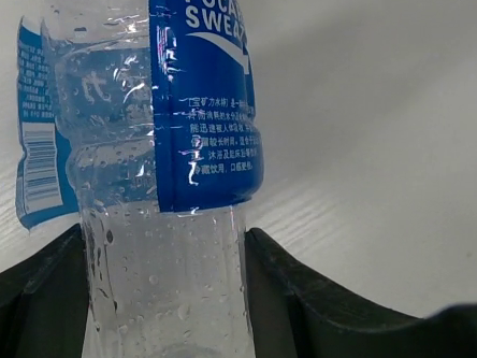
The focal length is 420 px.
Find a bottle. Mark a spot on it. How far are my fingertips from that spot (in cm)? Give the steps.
Where the fingertips would meet: pixel (171, 233), depth ≈ 14.9 cm
Bottle: pixel (171, 334), depth ≈ 14.3 cm
Ahead = object depth − fingertip depth = 14.3 − 14.9 = -0.6 cm
Right of the fingertips ≈ 0.0 cm
Down from the fingertips ≈ 3.4 cm
Distance = √(ahead² + right² + down²) = √((-0.6)² + 0.0² + 3.4²) = 3.5 cm
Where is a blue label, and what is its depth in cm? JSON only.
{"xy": [210, 157], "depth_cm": 11.2}
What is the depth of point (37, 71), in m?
0.150
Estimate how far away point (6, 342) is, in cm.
7.5
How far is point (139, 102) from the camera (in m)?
0.112
